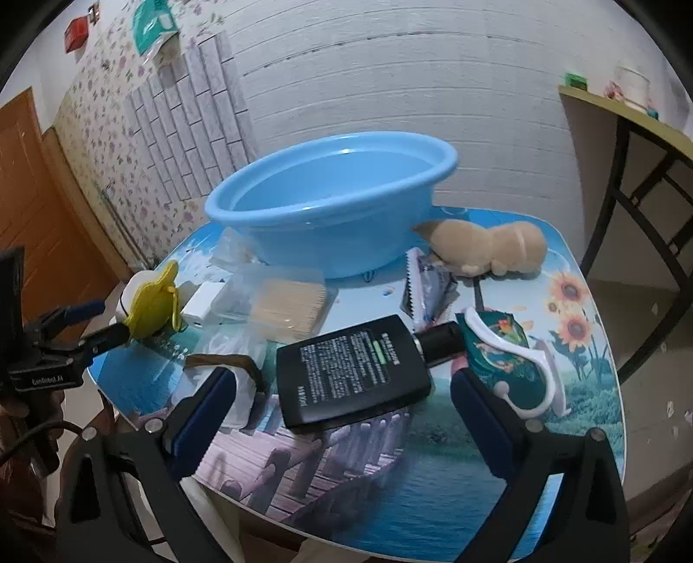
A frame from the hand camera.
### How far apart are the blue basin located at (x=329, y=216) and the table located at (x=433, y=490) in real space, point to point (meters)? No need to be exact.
It's about 0.17 meters.

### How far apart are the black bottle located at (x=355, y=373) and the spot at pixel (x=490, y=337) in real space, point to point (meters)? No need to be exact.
It's about 0.09 meters.

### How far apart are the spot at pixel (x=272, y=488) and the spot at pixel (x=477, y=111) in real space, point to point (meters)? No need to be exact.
It's about 0.78 meters.

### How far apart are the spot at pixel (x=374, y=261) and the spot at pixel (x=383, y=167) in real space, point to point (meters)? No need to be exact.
It's about 0.17 meters.

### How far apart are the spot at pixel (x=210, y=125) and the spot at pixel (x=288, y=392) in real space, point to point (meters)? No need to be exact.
It's about 0.92 meters.

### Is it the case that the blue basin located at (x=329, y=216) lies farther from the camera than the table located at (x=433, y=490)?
Yes.

